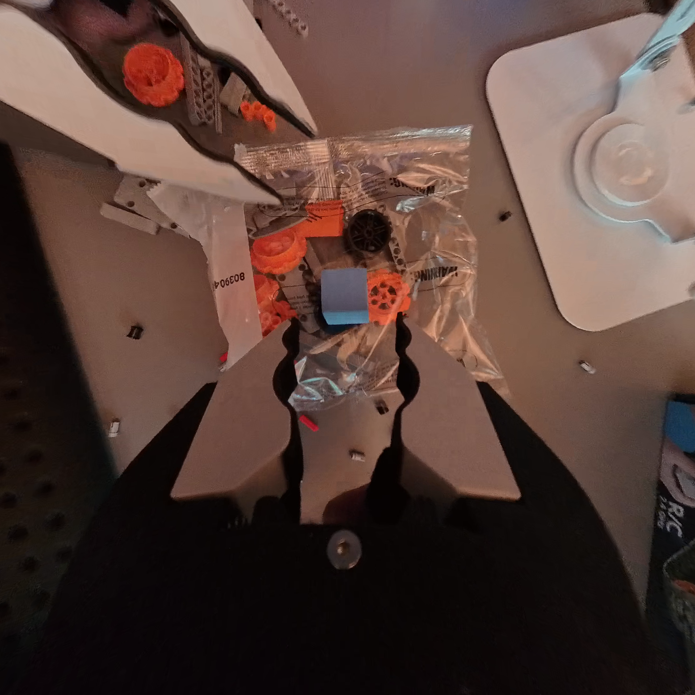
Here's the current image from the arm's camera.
The camera sees the point at x=210, y=237 at a depth of 19 centimeters.
The distance between the lens and the blue cube near x=344, y=297 is 16 centimeters.
The point at x=327, y=224 lies at roughly 20 centimeters from the camera.
The estimated depth of the black wheel near x=366, y=231 from the camera is 20 centimeters.
Taking the point at x=425, y=421 as the reference, the point at x=112, y=307 is farther away by 13 centimeters.
The point at x=310, y=47 is at a depth of 22 centimeters.
Subtracting the depth of the point at x=129, y=580 from that of the point at x=224, y=173 gives 8 centimeters.
The actual distance between the point at x=425, y=421 and the blue cube near x=344, y=297 is close to 9 centimeters.
